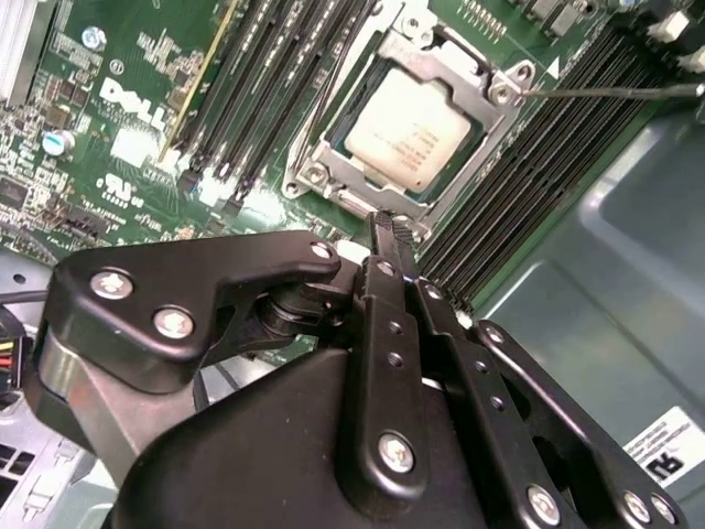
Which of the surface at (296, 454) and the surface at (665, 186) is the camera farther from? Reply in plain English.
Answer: My answer is the surface at (665, 186).
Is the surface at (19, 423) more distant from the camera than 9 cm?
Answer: yes
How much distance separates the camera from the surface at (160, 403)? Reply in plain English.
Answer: It's 6.8 cm away.
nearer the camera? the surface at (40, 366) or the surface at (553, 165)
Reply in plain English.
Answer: The surface at (40, 366) is closer to the camera.
